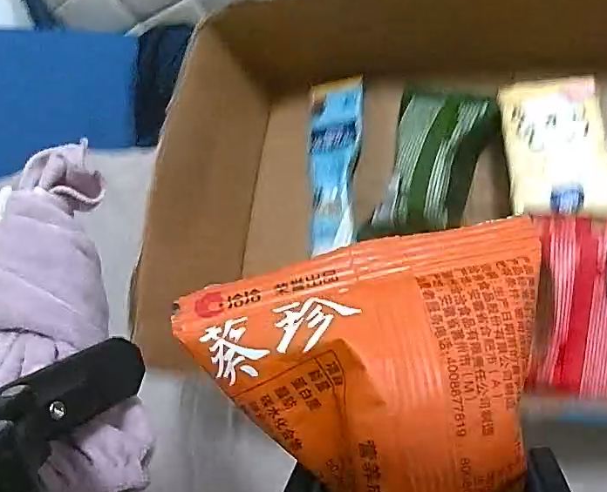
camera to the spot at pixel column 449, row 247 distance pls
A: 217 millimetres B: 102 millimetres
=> B
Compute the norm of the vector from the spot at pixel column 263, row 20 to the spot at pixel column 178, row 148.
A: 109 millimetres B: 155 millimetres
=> A
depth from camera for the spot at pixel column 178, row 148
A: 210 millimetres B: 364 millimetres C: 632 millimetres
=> B
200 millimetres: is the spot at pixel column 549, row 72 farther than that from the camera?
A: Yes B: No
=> A
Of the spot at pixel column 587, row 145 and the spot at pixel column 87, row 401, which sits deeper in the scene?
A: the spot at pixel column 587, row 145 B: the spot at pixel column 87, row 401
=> A
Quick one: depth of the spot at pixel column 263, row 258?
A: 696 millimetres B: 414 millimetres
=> B
